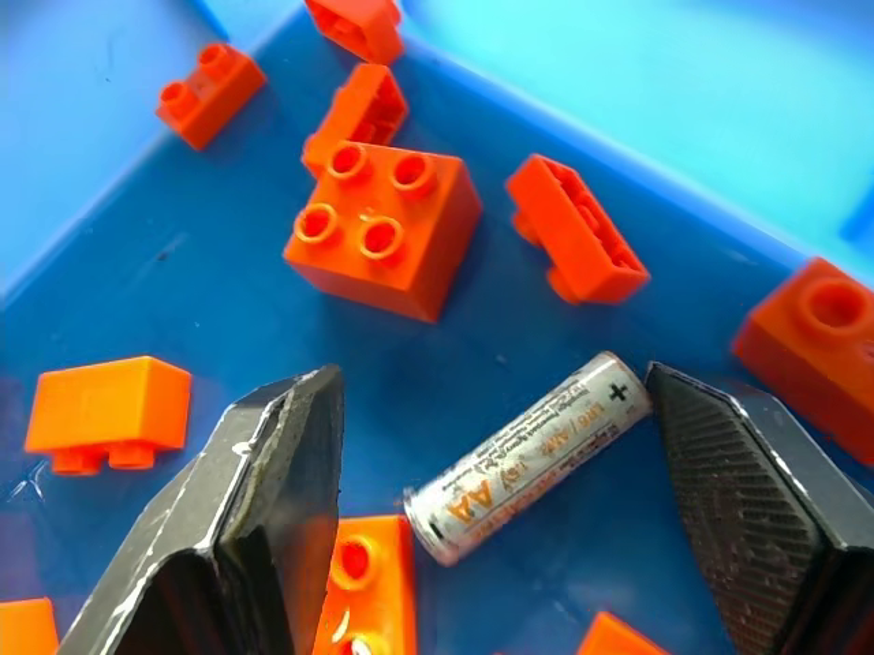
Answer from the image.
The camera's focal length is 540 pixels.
Question: With pixel x increasing to the right, is the blue bin at <171, 272>'s x-coordinate minus the image centre's x negative or positive?
A: negative
B: positive
Answer: A

Question: Would a gripper starting at the left edge of the image have less or more risk of hitting the white battery at <581, 416> than one at the right edge?
A: less
B: more
Answer: A

